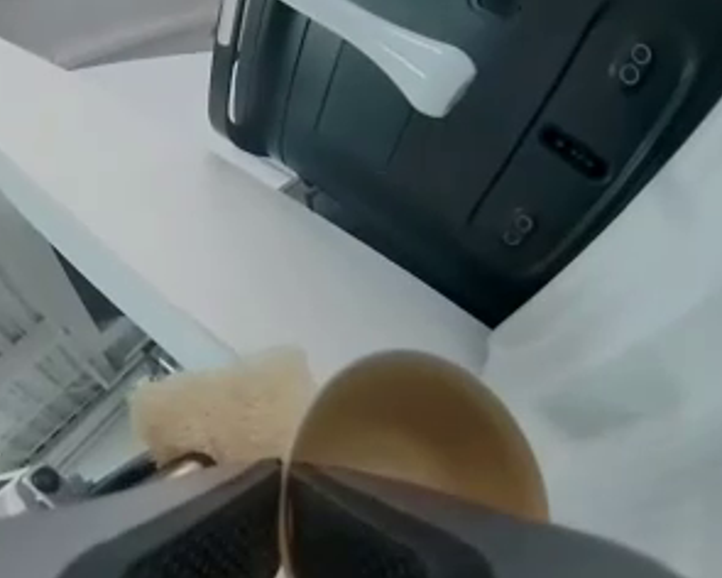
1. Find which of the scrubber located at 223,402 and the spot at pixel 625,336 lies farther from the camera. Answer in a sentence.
Of the scrubber located at 223,402 and the spot at pixel 625,336, the one sitting further away is the spot at pixel 625,336.
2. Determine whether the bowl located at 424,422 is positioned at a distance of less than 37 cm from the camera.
yes
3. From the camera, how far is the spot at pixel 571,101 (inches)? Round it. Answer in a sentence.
From where the picture was taken, the spot at pixel 571,101 is about 14 in away.
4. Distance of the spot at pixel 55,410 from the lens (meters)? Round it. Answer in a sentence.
From the viewpoint of this photo, the spot at pixel 55,410 is 2.73 m away.
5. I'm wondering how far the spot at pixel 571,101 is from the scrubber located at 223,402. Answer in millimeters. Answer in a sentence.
Going straight from the scrubber located at 223,402 to the spot at pixel 571,101 covers 443 mm.
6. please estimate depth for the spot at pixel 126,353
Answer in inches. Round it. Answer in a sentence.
In camera coordinates, the spot at pixel 126,353 has a depth of 122 in.
